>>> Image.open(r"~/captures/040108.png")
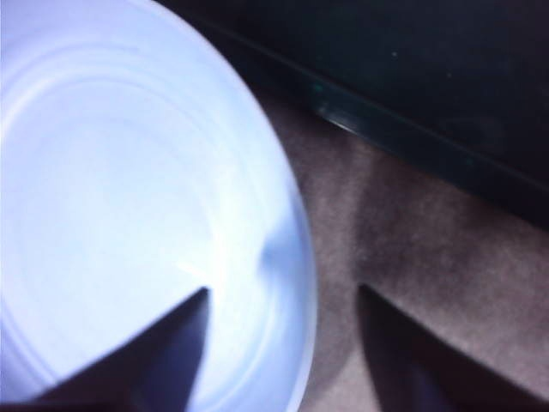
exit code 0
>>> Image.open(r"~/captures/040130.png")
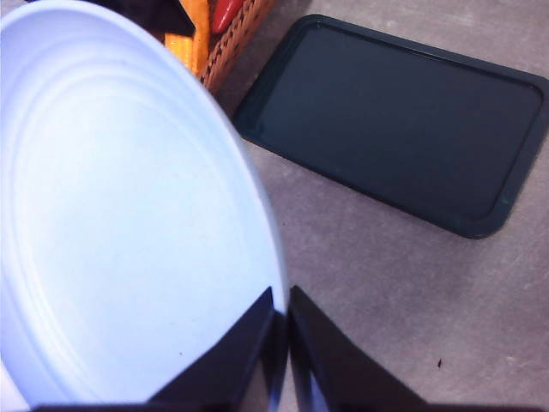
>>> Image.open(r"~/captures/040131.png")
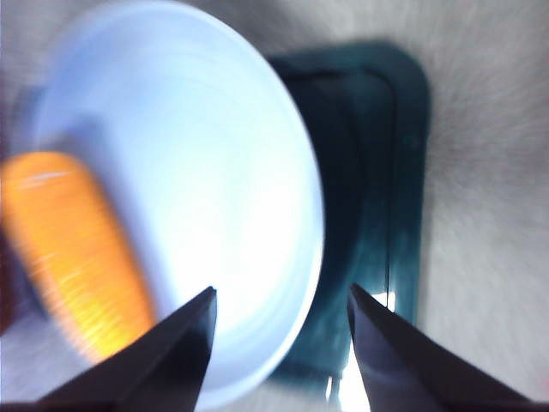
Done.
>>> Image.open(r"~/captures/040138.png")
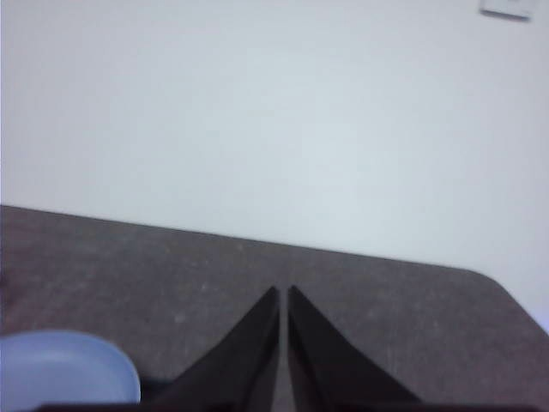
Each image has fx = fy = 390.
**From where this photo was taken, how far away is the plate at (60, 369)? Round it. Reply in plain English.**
That's 40 centimeters.

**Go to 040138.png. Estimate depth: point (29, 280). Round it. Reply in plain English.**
I'd estimate 54 centimeters.

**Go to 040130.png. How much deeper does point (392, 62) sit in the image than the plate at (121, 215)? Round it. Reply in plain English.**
Point (392, 62) is 21 centimeters farther back.

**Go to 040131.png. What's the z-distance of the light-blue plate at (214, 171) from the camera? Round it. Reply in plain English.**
Estimated at 20 centimeters.

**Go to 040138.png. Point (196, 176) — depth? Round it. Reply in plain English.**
Maybe 73 centimeters.

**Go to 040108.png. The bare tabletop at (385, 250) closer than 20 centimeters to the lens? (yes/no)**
Yes.

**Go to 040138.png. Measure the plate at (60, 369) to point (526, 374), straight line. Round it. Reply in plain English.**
approx 56 centimeters

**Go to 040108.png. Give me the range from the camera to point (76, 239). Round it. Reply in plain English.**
That's 17 centimeters.

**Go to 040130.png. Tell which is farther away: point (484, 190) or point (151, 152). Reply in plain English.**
Point (484, 190), I'd say.

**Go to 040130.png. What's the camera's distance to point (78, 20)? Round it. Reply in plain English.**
Approximately 14 centimeters.

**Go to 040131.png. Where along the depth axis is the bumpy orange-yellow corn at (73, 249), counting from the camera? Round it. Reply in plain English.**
20 centimeters, roughly.

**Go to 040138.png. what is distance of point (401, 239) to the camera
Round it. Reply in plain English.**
It's roughly 76 centimeters from the lens.

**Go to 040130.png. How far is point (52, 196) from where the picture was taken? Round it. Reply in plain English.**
Looks like 19 centimeters.

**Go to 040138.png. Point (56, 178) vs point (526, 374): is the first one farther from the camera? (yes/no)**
Yes.

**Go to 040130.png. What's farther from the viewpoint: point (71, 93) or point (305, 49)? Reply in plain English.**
It would be point (305, 49).

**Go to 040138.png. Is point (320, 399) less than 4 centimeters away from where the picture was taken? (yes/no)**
No.

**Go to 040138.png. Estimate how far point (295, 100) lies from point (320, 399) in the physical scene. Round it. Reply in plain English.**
Estimated: 65 centimeters.

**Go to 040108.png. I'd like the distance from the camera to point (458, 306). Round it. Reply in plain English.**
The camera is 12 centimeters from point (458, 306).

